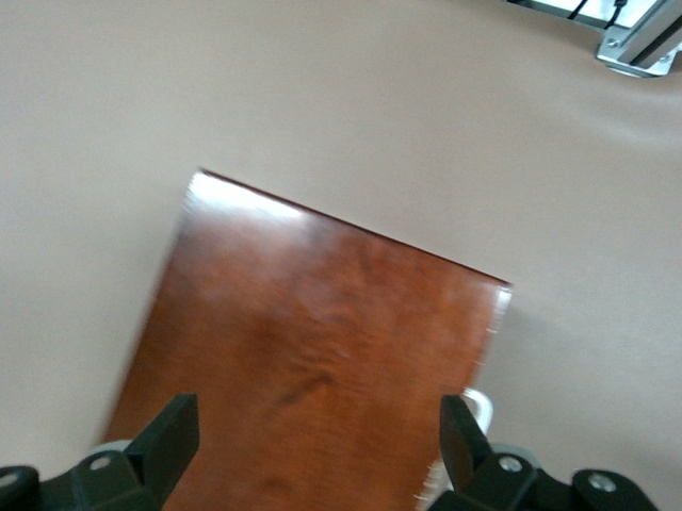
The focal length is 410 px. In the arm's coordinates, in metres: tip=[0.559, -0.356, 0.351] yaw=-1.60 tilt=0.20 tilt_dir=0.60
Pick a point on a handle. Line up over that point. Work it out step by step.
Handle: at (482, 407)
Spot straight below the gripper: (354, 357)
Gap right in the image ≈ 0.106 m
Gap up in the image ≈ -0.056 m
Image right, in the arm's axes = (cos(yaw), sin(yaw)) = (cos(-1.60), sin(-1.60)) = (-0.029, -1.000)
Image up, in the arm's axes = (-sin(yaw), cos(yaw)) = (1.000, -0.029)
Move = gap right × image right + gap up × image up = 0.106 × (-0.029, -1.000) + (-0.056) × (1.000, -0.029) = (-0.059, -0.104) m
Target = tip + move = (0.559, -0.356) + (-0.059, -0.104) = (0.500, -0.460) m
Distance to move = √((-0.059)² + (-0.104)²) = 0.120 m
Lined up to begin with (within 0.02 m)? 0.120 ≥ 0.02, so no
